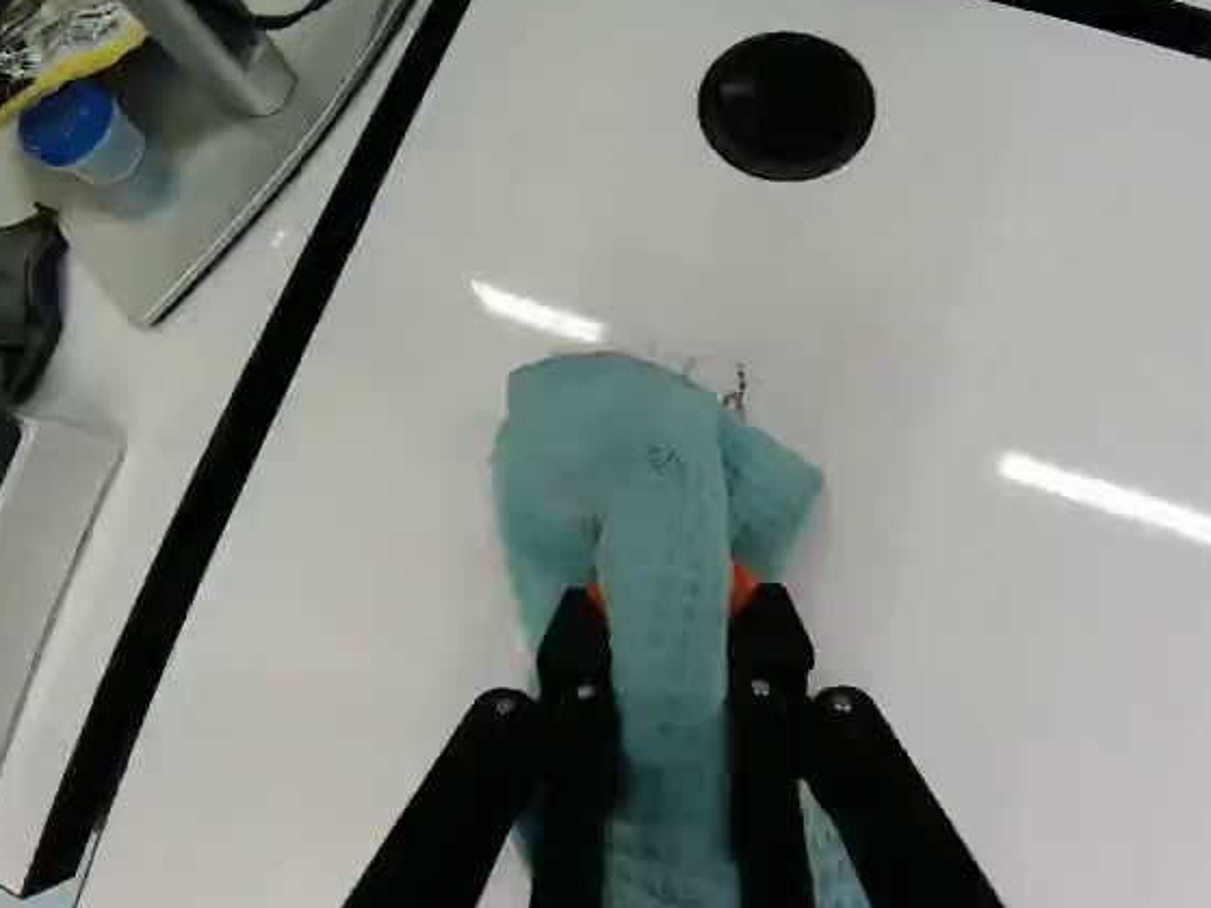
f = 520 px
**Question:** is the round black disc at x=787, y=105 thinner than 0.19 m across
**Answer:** yes

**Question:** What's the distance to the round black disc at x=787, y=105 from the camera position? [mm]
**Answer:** 260 mm

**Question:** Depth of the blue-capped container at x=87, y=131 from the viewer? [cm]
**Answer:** 29.0 cm

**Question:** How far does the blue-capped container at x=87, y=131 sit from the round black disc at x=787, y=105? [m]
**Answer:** 0.407 m

